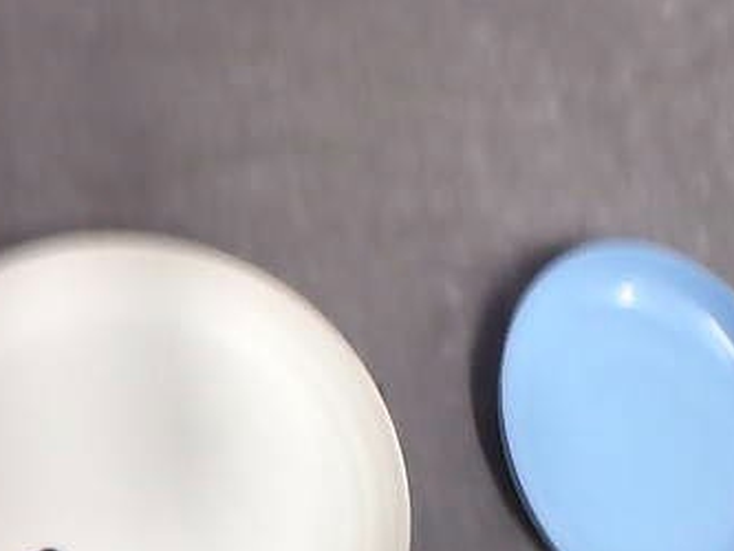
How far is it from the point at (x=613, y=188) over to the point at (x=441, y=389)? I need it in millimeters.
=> Estimated: 184 millimeters.
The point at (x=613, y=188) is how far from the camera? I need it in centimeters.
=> The depth is 56.6 centimeters.
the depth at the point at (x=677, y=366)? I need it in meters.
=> Roughly 0.517 meters from the viewpoint.
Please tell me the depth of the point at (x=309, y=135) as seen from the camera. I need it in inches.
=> Somewhere near 19.1 inches.
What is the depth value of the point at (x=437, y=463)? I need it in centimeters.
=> I'd say 43.9 centimeters.
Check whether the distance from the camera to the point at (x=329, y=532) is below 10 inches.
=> No.
